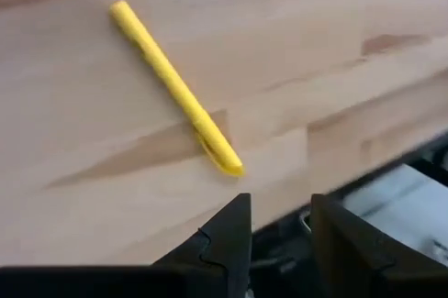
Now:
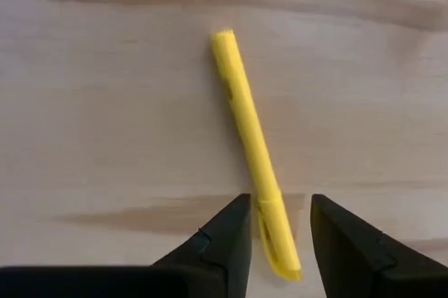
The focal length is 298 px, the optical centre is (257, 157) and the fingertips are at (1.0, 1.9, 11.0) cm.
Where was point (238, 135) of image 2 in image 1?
[159, 79]
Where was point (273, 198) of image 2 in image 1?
[202, 117]
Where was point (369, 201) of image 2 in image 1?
[276, 101]
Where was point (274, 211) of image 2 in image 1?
[206, 127]
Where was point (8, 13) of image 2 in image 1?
out of view
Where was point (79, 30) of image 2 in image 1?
[3, 32]
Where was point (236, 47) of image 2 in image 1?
[132, 13]
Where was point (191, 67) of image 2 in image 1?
[103, 37]
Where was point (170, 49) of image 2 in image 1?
[81, 28]
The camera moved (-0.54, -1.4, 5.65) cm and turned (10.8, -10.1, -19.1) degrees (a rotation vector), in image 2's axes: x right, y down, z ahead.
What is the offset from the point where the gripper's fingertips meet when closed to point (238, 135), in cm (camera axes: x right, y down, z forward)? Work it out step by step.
In image 1: (159, 79)
Lens distortion: small
With the camera's turn undone = (159, 79) rotated by (-10.8, 10.1, 19.1) degrees = (236, 120)
Shift in y = 120 - 135 = -15 px
Pixels from centre = 120 - 157 = -37 px
Depth = (focal length * move down - pixels from centre * move ahead) / shift = (298 * (-1.4) - (-37) * 5.65) / (-15) = (-417.2 - (-209.05)) / (-15) = -208.15 / (-15) = 13.9 cm
Right of the camera = (x - centre x) * depth / focal length = (238 - 257) * 13.9 / 298 = -0.9 cm
Down from the camera = (y - centre y) * depth / focal length = (135 - 157) * 13.9 / 298 = -1.0 cm
From the fingertips = (right, down, depth) - fingertips = (-0.9, -1.0, 13.9) - (1.0, 1.9, 11.0) = (-1.9, -2.9, 2.9) cm
Would closing now pinch that exact spot? no
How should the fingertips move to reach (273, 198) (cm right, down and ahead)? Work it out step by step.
In image 1: (202, 117)
Lens distortion: small
With the camera's turn undone = (202, 117) rotated by (-10.8, 10.1, 19.1) degrees = (261, 166)
Shift in y = 166 - 198 = -32 px
Pixels from centre = 166 - 157 = 9 px
Depth = (focal length * move down - pixels from centre * move ahead) / shift = (298 * (-1.4) - 9 * 5.65) / (-32) = (-417.2 - 50.85) / (-32) = -468.05 / (-32) = 14.6 cm
Right of the camera = (x - centre x) * depth / focal length = (273 - 257) * 14.6 / 298 = 0.8 cm
Down from the camera = (y - centre y) * depth / focal length = (198 - 157) * 14.6 / 298 = 2.0 cm
From the fingertips = (right, down, depth) - fingertips = (0.8, 2.0, 14.6) - (1.0, 1.9, 11.0) = (-0.2, 0.1, 3.6) cm
Would closing now pinch that exact spot? no
